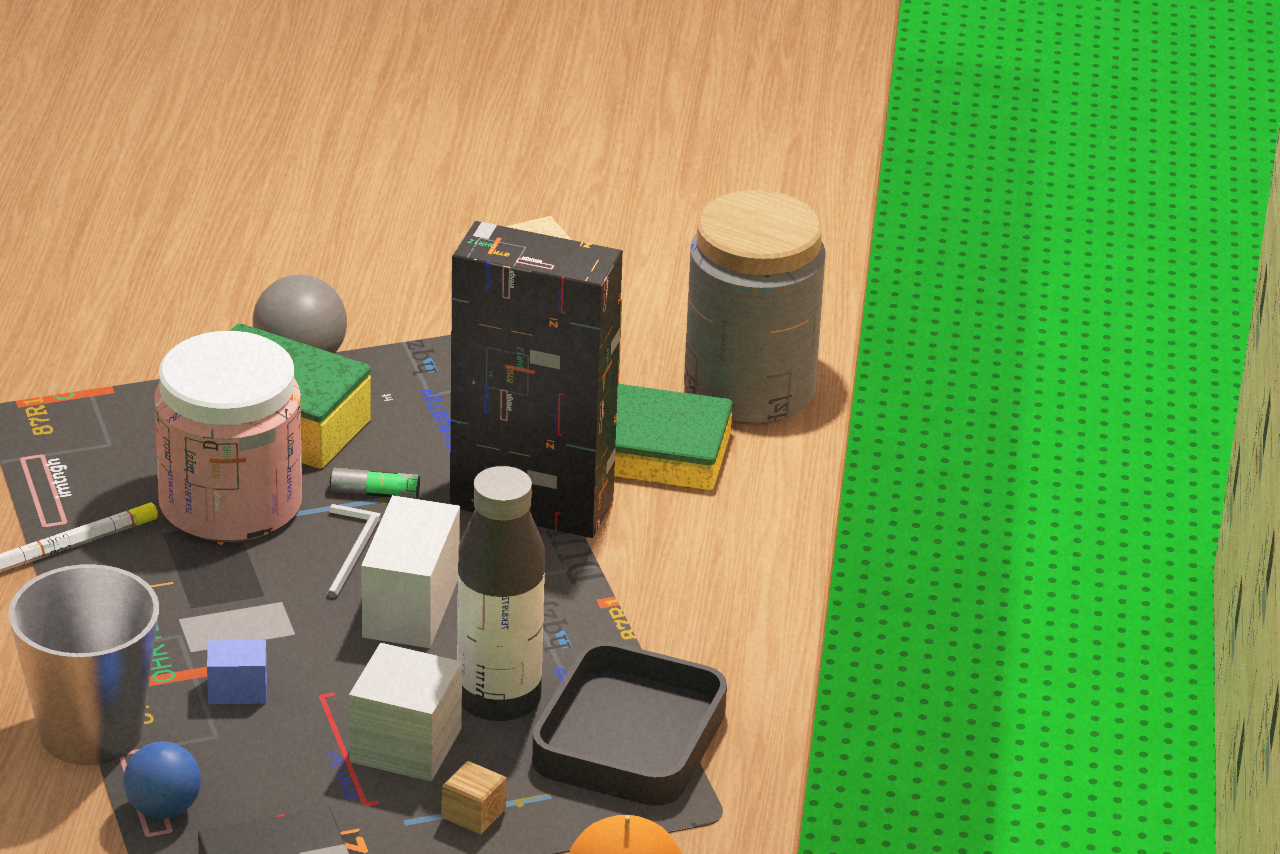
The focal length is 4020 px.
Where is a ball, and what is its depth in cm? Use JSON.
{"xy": [162, 780], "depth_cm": 206.3}
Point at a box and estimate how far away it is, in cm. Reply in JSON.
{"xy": [536, 370], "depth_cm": 224.1}
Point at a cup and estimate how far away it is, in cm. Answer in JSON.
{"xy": [86, 658], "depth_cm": 206.5}
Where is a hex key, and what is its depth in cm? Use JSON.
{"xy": [358, 545], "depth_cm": 227.5}
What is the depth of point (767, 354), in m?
2.36
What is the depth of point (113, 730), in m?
2.11
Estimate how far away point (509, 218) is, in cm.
257.1
